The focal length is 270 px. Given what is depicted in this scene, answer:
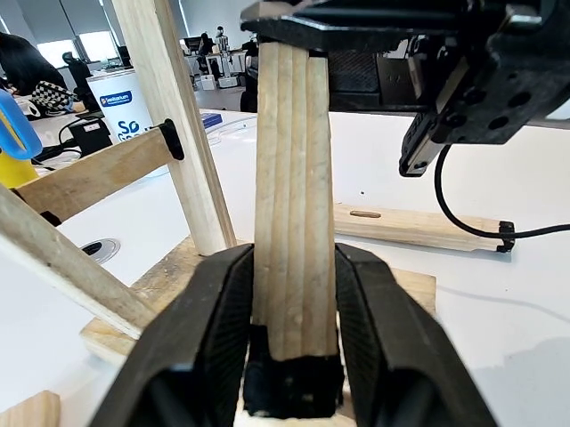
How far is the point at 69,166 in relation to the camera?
14.6cm

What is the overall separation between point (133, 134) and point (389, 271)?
1.699 feet

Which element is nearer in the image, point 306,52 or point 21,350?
point 306,52

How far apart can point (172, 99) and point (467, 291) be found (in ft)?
0.877

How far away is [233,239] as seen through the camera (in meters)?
0.250

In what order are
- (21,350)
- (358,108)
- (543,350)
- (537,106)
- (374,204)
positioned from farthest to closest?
(374,204)
(21,350)
(543,350)
(358,108)
(537,106)

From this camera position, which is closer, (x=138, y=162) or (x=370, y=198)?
(x=138, y=162)

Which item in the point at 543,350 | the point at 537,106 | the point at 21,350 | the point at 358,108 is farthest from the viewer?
the point at 21,350

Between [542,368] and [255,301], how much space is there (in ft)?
0.618

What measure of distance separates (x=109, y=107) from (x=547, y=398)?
599mm

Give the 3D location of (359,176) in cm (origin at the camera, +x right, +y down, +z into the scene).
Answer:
(10.3, -8.4, 40.1)

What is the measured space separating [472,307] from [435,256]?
0.057 metres

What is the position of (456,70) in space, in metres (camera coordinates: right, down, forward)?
(0.061, -0.060, 0.099)

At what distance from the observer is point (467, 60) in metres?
0.094

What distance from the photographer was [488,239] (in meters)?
0.236

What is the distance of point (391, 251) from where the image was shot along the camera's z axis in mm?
260

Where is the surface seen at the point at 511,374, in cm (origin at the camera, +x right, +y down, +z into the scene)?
(13.2, 8.5, 16.0)

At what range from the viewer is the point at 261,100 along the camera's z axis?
0.107 m

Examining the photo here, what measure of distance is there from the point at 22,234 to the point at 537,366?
278 millimetres

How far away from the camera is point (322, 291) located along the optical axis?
0.088 m

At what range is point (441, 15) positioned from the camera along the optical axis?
0.092 meters

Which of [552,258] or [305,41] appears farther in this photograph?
[552,258]

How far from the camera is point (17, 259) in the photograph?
0.365 feet
